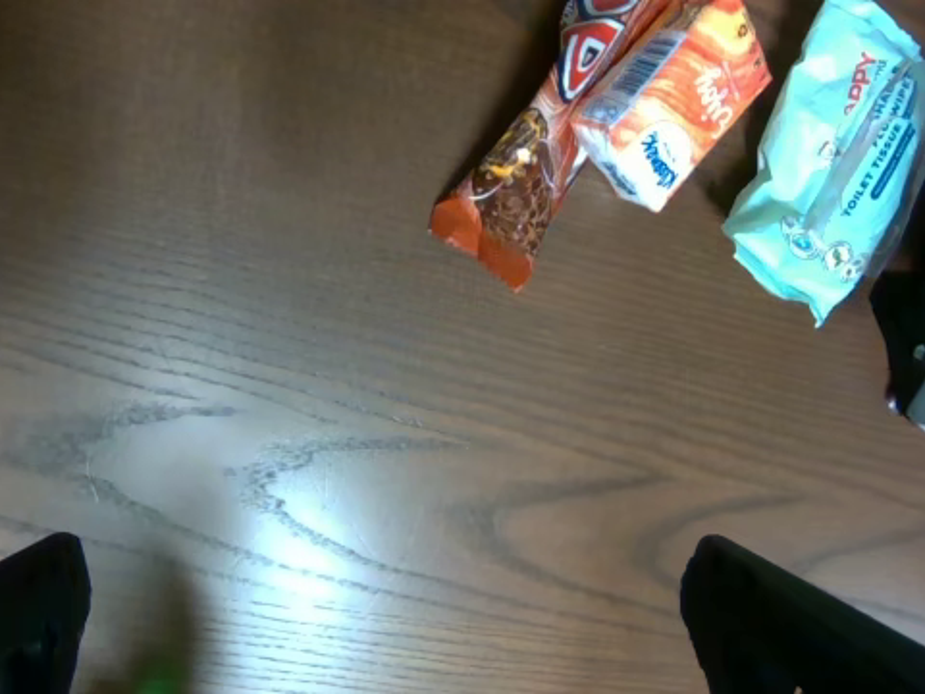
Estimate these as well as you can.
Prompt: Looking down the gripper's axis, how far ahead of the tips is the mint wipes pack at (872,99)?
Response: 19.8 centimeters along the approach axis.

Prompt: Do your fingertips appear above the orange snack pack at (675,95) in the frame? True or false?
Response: False.

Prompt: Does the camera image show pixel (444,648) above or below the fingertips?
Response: In the camera image, pixel (444,648) is below the fingertips.

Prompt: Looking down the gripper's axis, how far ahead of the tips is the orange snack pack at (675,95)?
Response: 18.4 centimeters along the approach axis.

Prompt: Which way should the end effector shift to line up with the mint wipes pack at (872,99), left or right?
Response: Right, that's it.

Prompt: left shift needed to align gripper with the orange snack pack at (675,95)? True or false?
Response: False.

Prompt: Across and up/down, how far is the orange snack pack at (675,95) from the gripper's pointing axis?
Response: It's 11.2 centimeters to the right and 5.4 centimeters up in the gripper's frame.

